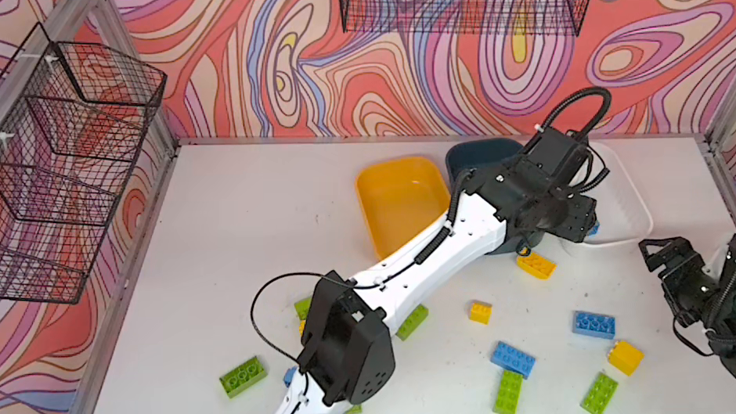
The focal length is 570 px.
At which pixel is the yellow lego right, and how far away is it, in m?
(624, 356), 0.909 m
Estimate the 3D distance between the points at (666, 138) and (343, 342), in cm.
97.6
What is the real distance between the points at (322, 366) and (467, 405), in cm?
34.6
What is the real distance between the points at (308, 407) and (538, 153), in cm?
39.2
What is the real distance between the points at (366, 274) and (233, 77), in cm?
73.4
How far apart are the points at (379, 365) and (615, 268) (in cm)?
58.2
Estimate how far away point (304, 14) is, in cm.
106.7
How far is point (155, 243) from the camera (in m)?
1.082
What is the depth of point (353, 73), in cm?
117.0
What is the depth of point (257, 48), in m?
1.120
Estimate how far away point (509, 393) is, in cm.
87.0
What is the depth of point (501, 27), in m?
1.103
